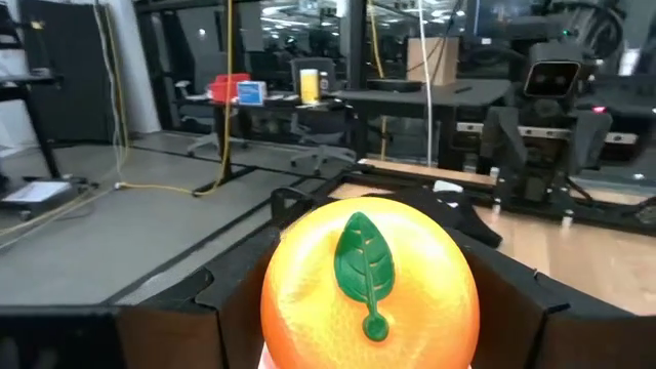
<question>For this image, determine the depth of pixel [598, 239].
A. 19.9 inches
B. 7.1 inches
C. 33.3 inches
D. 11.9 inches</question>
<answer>A. 19.9 inches</answer>
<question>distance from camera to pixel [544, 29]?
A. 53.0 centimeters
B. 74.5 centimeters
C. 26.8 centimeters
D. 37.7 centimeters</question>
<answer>D. 37.7 centimeters</answer>
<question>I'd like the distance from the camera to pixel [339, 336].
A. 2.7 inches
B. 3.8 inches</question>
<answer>A. 2.7 inches</answer>
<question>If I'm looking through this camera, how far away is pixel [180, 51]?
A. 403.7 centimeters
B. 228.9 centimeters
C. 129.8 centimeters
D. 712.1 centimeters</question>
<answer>A. 403.7 centimeters</answer>
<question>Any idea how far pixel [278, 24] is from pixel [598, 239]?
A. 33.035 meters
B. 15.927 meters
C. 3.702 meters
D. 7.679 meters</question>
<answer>C. 3.702 meters</answer>
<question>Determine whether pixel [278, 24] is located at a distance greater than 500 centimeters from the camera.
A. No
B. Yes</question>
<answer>A. No</answer>
